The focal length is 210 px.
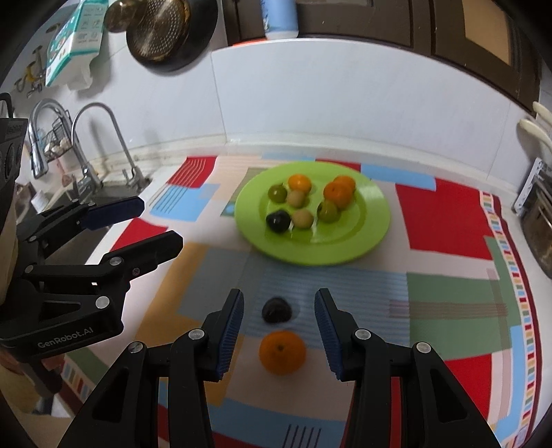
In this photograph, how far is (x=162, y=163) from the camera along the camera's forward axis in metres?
0.47

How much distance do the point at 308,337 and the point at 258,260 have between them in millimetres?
108

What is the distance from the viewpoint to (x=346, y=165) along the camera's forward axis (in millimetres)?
357

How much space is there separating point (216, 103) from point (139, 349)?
1.390 feet

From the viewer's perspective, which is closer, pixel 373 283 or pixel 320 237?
pixel 373 283

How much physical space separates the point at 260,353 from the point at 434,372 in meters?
0.14

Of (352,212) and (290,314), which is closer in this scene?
(290,314)

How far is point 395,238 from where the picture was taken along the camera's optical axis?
25.6 centimetres

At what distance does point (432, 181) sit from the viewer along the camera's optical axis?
0.32 metres

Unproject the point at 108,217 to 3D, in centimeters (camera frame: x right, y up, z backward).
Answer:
(-13.5, 1.5, -12.8)

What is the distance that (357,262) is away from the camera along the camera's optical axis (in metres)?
0.24

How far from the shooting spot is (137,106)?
1.184 ft

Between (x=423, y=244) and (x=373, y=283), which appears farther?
(x=423, y=244)

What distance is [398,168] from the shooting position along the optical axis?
340 mm

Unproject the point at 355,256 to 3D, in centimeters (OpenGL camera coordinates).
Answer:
(8.3, -2.2, -22.1)

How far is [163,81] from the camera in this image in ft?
1.02

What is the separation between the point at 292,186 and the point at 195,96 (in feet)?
0.93
